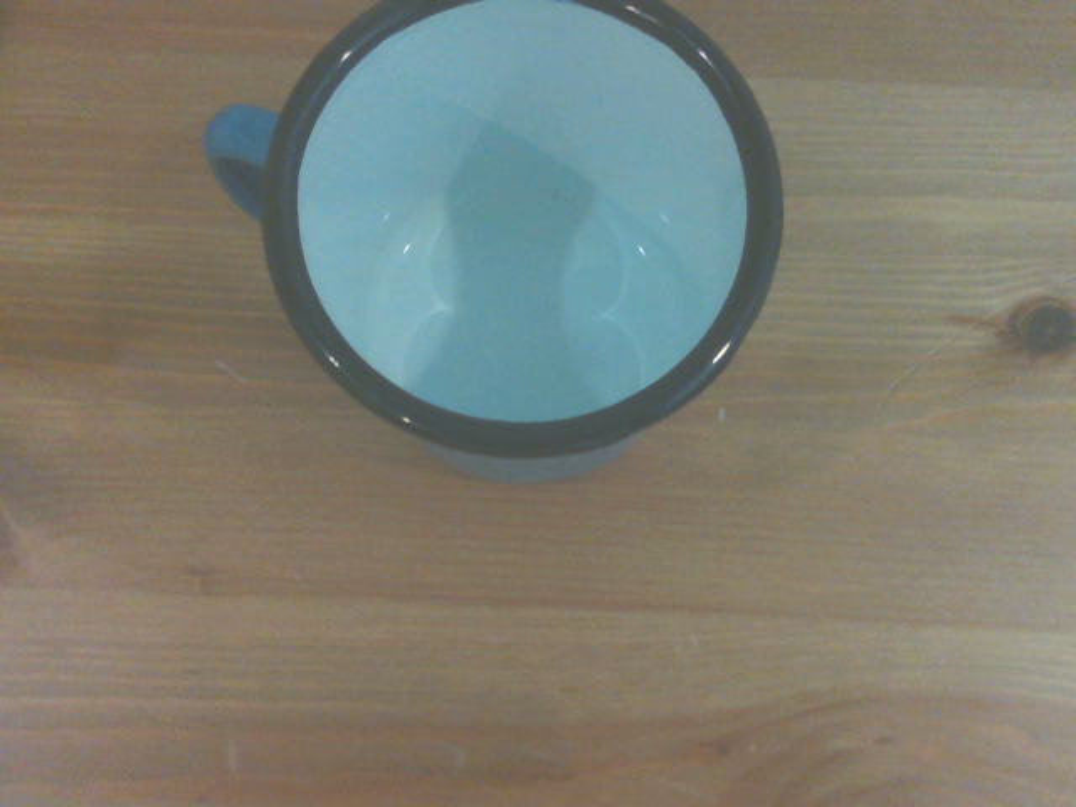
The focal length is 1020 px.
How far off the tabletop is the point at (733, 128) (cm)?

7.6 centimeters

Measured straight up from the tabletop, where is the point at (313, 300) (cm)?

7.8 centimeters

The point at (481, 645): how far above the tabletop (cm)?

0.0 centimeters

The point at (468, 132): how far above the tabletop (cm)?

3.7 centimeters

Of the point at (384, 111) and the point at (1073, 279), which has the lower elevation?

The point at (1073, 279)

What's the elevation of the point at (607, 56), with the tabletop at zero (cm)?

6.4 centimeters

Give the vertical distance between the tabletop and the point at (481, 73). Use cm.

5.7 centimeters

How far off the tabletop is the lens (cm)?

24.1 centimeters

